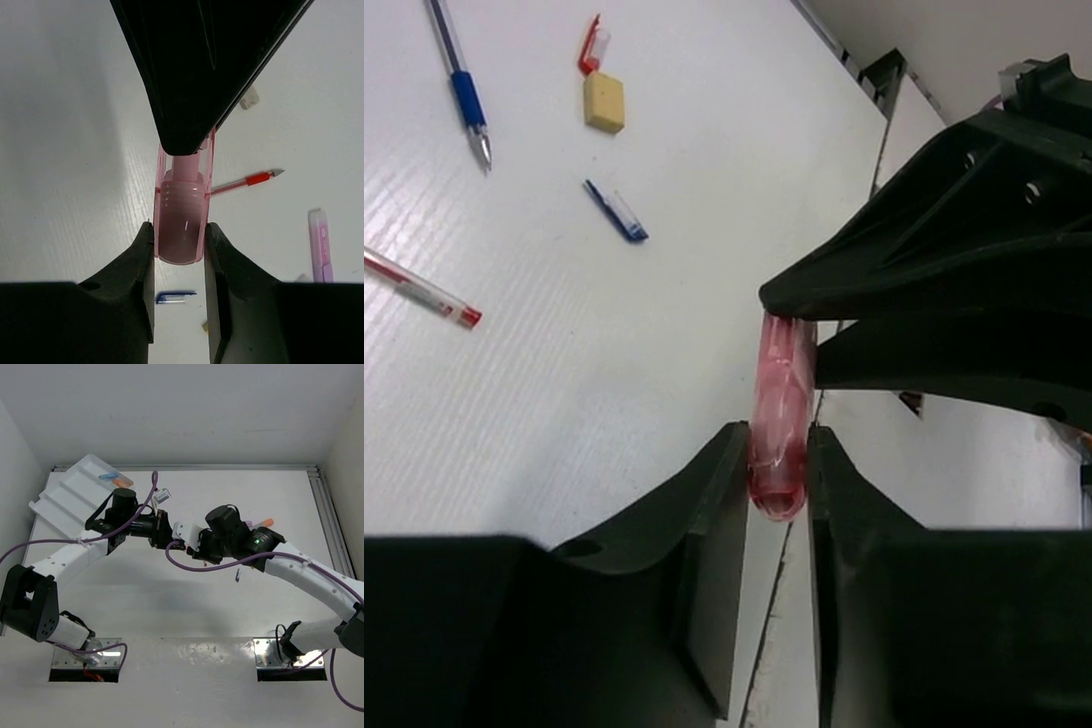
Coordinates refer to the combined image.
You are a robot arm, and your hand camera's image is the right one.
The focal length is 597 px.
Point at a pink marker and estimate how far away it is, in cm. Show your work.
Location: (782, 388)
Edge pixels: (753, 415), (810, 420)
Apparent size = √((810 − 753)² + (420 − 415)²) = 57 px
Real size ≈ 1.4 cm
Distance = focal length × real size / apparent size = 597 × 1.4 / 57 = 14.7 cm
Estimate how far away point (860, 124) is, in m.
0.622
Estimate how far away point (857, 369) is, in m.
0.181
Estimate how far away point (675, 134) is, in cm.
43.3
